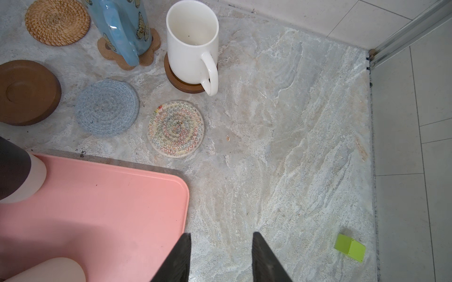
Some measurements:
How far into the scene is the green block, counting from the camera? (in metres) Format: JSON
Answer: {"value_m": 0.29}
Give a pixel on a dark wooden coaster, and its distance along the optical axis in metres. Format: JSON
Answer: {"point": [180, 84], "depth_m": 0.32}
